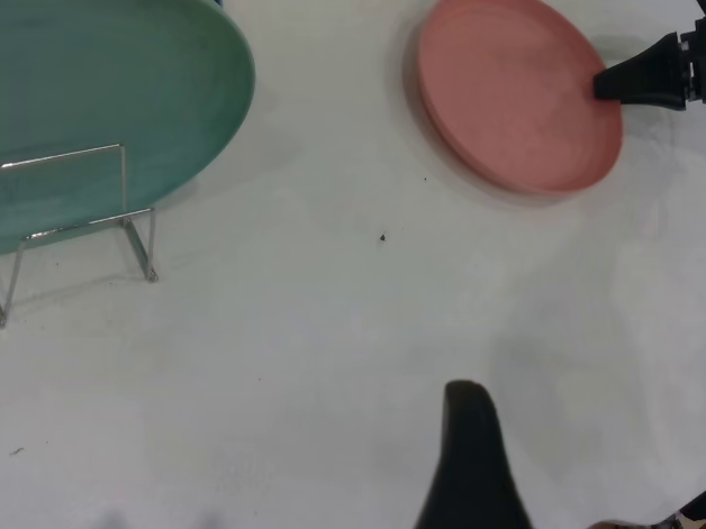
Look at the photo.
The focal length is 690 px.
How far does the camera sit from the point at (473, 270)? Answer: Around 0.518 meters
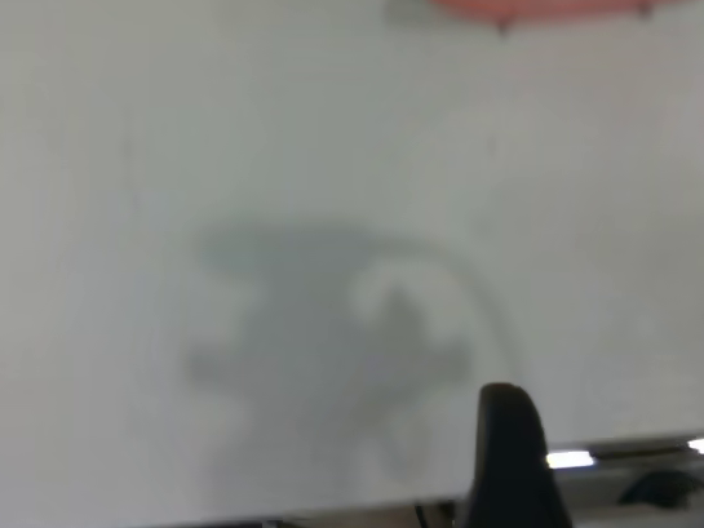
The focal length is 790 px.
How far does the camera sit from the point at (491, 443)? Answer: Around 0.105 meters
